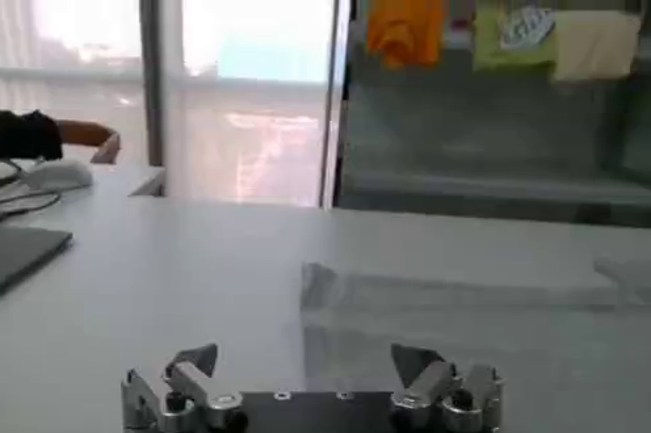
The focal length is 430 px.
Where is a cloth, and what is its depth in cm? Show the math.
Position in the image: (397, 29)
Endpoints: (366, 34), (441, 34)
Size in pixels = 441 - 366 = 75 px
Physical size ≈ 17.9 cm
Distance = focal length * physical size / size in pixels = 430 * 17.9 / 75 = 102.6 cm
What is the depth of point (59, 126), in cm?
165.5
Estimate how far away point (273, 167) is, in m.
1.78
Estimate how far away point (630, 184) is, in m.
1.23
